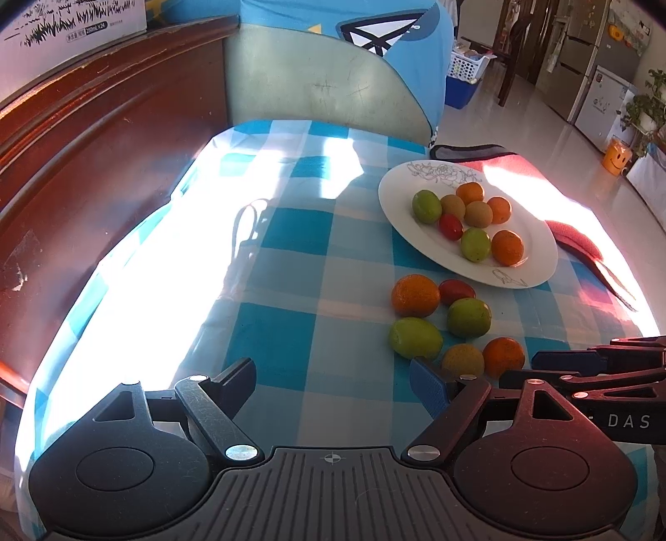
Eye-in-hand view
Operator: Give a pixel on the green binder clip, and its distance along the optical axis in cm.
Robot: Not found.
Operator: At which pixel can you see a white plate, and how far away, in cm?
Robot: column 537, row 254, 27.0 centimeters
